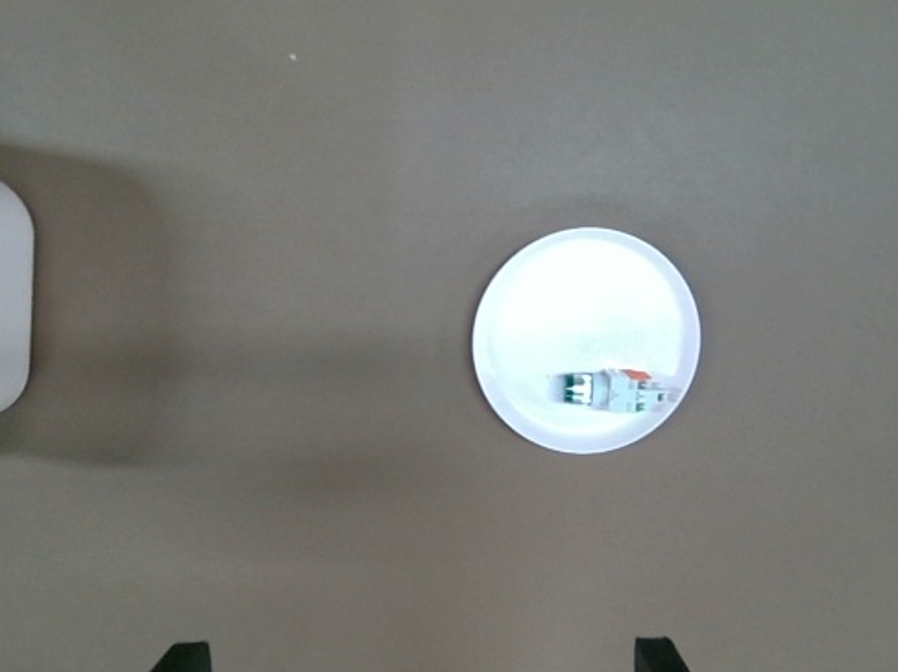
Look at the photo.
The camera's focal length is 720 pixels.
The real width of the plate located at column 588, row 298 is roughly 18.5 cm.
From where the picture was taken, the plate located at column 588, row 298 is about 58.3 cm away.
